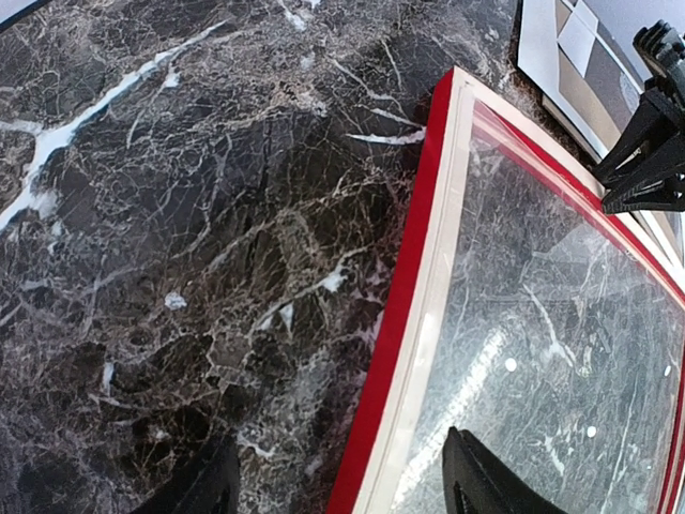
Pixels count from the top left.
farther item, the surface at 80,214 vs the surface at 578,232 = surface at 578,232
the surface at 49,450 depth (cm) = 9.1
depth of the surface at 102,246 (cm) = 11.5
range to the surface at 314,105 (cm) = 16.0
lens-to-surface at 484,146 distance (cm) = 19.8
the surface at 295,483 depth (cm) = 12.2
the surface at 484,146 / the surface at 295,483 distance (cm) = 19.9
